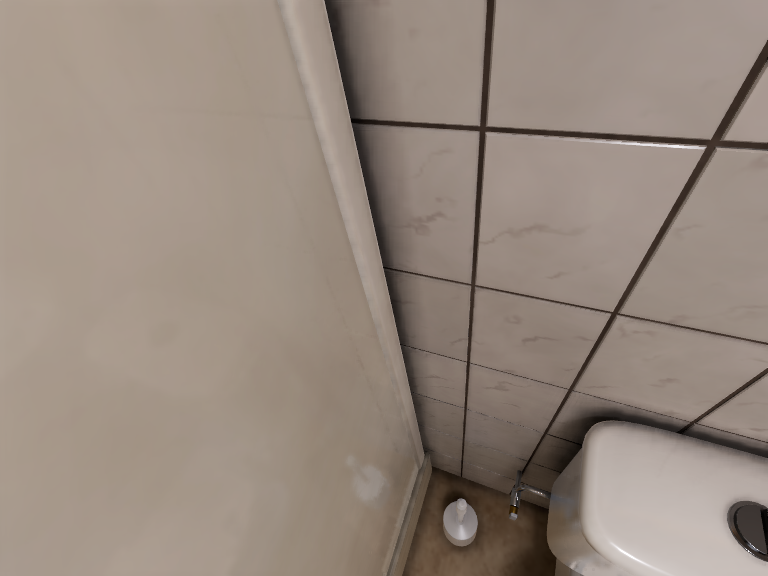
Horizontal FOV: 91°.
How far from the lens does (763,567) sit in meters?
0.42

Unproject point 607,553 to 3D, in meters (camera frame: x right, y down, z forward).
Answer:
(0.271, 0.322, 0.459)

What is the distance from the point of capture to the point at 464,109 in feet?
0.96

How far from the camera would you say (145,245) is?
0.17 m

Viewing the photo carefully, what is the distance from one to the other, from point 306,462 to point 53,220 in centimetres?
31.7

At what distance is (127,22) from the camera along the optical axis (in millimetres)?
148

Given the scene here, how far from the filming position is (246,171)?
223mm

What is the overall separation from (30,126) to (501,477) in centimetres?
118.1

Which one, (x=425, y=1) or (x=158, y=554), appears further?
(x=425, y=1)

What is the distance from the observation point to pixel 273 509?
0.34 metres

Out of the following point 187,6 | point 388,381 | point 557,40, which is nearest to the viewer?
point 187,6

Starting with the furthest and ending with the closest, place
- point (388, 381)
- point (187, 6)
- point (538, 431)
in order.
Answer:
point (538, 431) → point (388, 381) → point (187, 6)

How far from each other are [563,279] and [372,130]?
24.3 cm

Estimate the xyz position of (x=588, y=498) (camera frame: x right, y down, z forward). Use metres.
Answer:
(0.266, 0.273, 0.491)

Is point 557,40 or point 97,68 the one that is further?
point 557,40

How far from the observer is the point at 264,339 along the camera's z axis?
273mm

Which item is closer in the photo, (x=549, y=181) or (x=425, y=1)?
(x=425, y=1)

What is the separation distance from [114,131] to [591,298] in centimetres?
41.7

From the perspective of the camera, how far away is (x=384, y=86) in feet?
0.99

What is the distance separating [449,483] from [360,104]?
1215mm

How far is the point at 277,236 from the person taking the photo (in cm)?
26.3

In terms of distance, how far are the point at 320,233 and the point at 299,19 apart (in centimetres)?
14.6

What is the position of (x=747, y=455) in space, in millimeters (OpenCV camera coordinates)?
(475, 219, 494)
